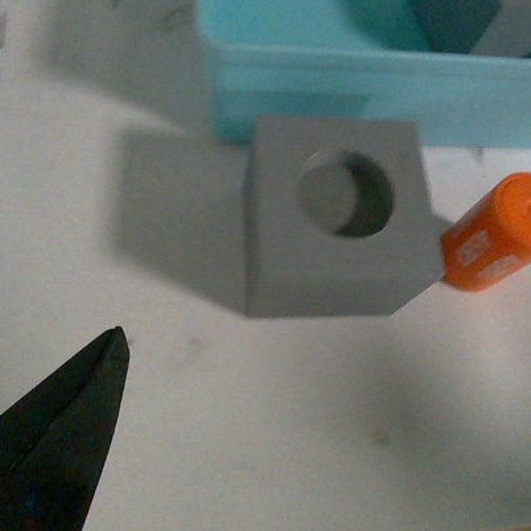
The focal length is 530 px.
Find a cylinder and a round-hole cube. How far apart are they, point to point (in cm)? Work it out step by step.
Cylinder: at (505, 230), depth ≈ 27.3 cm
Round-hole cube: at (334, 217), depth ≈ 27.0 cm
Gap across the image ≈ 8.9 cm
Depth gap = 27.3 − 27.0 = 0.3 cm
Straight-line distance = √(gap across the image² + depth gap²) = √(8.9² + 0.3²) = 8.9 cm
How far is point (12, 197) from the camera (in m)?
0.322
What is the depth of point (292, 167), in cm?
26.4
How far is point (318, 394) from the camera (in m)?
0.301
